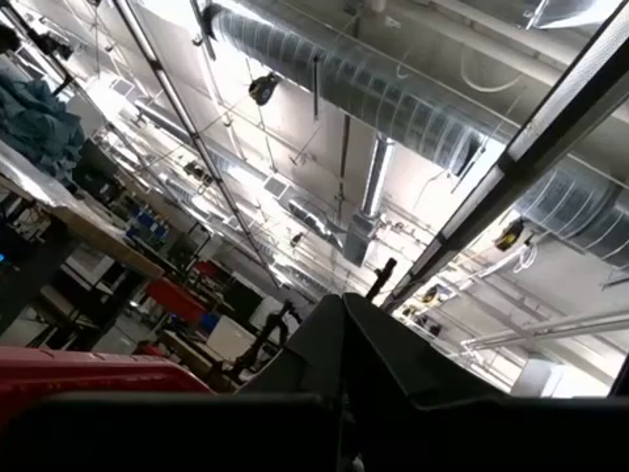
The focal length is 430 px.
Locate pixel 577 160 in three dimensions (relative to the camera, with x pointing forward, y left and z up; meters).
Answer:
(2.764, -1.698, 0.487)

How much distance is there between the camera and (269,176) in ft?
18.974

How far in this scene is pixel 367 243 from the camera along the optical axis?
546.0 cm

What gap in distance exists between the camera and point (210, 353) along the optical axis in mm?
2412

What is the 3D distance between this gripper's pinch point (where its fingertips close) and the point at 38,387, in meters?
0.244

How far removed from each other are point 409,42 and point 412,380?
10.602 ft

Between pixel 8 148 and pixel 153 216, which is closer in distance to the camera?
pixel 8 148

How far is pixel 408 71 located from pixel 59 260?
2442mm

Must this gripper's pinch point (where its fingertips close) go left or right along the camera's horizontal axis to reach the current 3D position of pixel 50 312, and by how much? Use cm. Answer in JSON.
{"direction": "left", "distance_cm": 104.8}

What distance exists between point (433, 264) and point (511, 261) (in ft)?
3.496

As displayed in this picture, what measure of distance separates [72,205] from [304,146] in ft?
11.566

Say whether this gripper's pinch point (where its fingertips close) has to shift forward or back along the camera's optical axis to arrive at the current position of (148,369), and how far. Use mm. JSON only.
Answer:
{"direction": "forward", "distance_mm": 258}

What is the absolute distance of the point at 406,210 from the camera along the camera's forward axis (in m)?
4.681

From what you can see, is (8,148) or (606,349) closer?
(8,148)

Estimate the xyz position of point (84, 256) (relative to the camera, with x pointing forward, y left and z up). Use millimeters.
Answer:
(1762, 972, -86)

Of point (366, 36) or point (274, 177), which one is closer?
point (366, 36)

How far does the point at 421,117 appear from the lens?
9.422 ft

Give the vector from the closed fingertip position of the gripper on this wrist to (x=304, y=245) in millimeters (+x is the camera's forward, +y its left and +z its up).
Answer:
(5911, 151, -121)

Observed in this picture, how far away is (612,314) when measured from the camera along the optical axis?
3.767 metres

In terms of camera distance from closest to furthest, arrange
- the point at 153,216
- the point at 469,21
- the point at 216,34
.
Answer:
the point at 469,21 → the point at 216,34 → the point at 153,216

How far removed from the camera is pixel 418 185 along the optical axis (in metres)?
4.117

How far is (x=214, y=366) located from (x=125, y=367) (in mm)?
1929

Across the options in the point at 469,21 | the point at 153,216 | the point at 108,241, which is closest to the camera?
the point at 108,241

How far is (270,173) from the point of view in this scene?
19.104ft

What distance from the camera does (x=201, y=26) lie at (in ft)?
11.595

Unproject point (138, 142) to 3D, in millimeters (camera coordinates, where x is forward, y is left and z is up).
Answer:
(5513, 2315, 1228)

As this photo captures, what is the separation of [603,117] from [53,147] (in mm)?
2228
